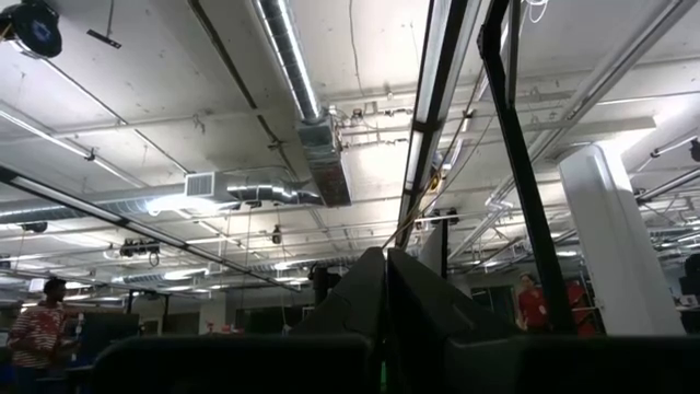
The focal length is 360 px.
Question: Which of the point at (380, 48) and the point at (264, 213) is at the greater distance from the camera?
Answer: The point at (264, 213) lies farther out.

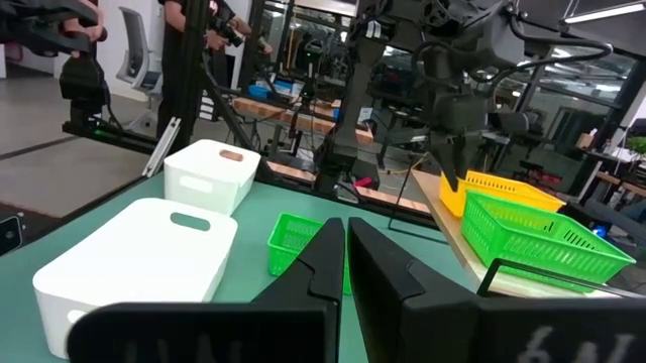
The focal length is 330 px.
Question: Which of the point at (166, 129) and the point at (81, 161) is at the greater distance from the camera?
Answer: The point at (81, 161) lies farther out.

